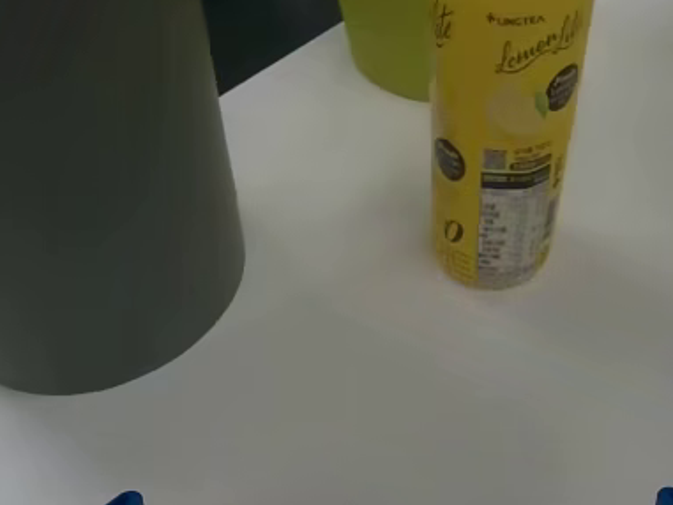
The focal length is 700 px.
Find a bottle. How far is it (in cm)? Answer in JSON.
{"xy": [513, 0], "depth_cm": 23.8}
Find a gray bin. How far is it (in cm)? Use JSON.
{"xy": [112, 216], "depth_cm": 26.0}
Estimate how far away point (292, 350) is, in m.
0.34
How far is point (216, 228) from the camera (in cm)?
32.5
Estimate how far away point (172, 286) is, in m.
0.31
